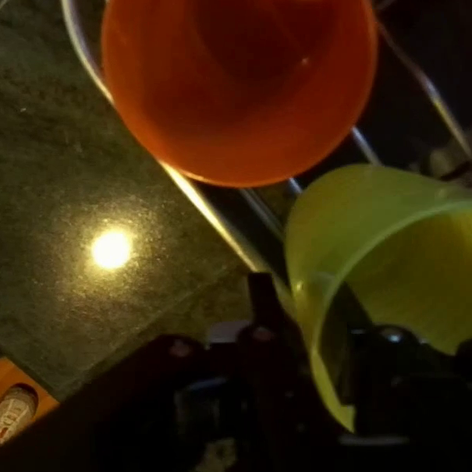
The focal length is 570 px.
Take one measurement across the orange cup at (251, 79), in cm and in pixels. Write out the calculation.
Real size ≈ 7.4 cm
Edges: (105, 79), (372, 79)
Size in pixels = 372 − 105 = 267 px
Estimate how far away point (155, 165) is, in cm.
32.2
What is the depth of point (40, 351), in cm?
39.6
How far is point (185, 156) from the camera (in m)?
0.18
